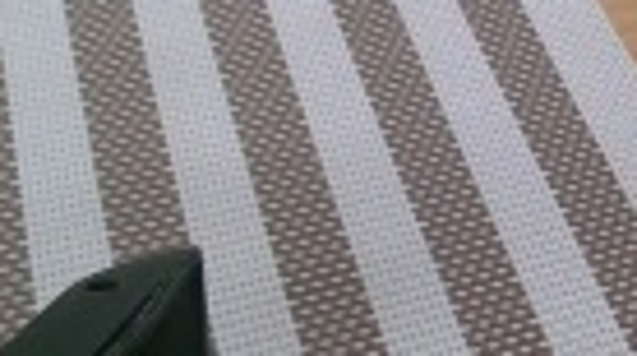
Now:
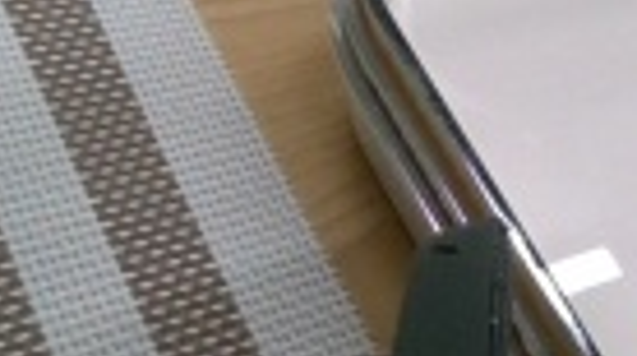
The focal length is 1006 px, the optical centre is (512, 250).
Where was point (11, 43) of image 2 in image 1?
[538, 177]
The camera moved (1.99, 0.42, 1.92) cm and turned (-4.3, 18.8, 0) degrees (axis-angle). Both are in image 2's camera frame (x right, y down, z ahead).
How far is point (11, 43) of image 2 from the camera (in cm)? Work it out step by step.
In image 1: (538, 177)
Lens distortion: small
With the camera's turn undone = (538, 177) rotated by (4.3, -18.8, 0) degrees = (197, 95)
Parallax in x = 197 − 11 = 186 px
Pixels from centre = 197 − 512 = -315 px
Depth = (focal length × move right − pixels from centre × move ahead) / parallax = (1006 × 1.99 − (-315) × 1.92) / 186 = (2001.94 − (-604.8)) / 186 = 2606.74 / 186 = 14.0 cm
